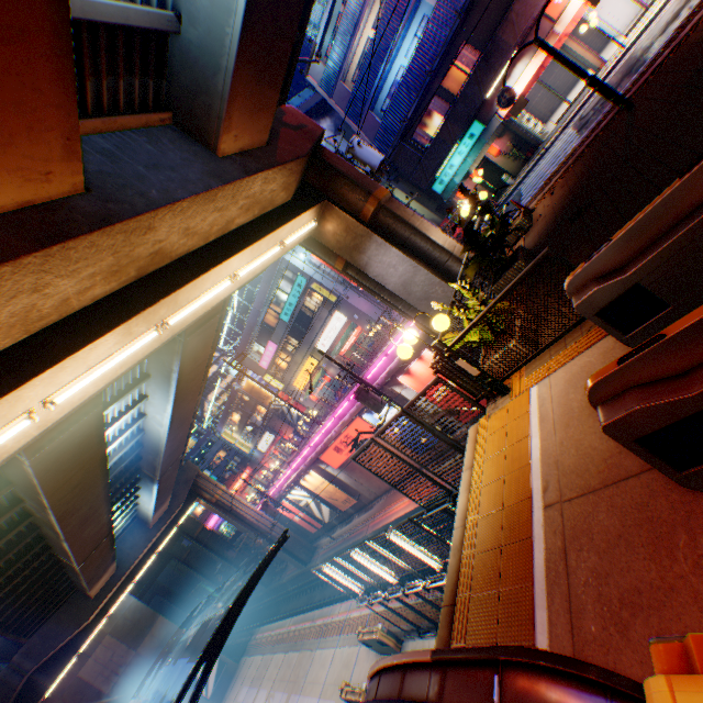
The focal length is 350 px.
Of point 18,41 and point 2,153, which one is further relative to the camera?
point 2,153

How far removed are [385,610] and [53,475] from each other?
15577 mm

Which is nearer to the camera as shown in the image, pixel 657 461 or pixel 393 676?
pixel 657 461

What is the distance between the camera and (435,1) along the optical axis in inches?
776

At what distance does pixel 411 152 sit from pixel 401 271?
13101 millimetres

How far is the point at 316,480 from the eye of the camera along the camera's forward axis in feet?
91.9

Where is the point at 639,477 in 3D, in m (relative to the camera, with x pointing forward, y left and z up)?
(3.12, -2.56, -1.11)

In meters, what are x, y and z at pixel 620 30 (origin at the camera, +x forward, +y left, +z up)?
(18.70, -14.29, 17.10)

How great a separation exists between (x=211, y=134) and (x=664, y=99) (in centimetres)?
1009

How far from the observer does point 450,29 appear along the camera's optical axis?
17.0 metres

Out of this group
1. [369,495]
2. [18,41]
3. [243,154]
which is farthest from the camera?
[369,495]

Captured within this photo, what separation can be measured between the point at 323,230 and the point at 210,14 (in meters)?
6.92

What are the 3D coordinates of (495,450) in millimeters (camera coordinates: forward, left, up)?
(5348, -2198, -1512)

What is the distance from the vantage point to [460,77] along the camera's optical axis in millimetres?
20172

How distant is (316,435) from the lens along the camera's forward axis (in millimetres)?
26172

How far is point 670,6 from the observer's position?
14.0 meters

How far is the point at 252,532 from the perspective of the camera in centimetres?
3419

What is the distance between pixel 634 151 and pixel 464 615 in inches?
371

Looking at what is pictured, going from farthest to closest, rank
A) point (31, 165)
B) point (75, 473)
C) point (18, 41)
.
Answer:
point (75, 473) > point (31, 165) > point (18, 41)

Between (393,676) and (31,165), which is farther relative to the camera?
(31,165)

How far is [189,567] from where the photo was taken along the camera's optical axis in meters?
52.6

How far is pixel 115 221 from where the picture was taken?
18.0 feet

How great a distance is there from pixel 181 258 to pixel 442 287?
8.57m
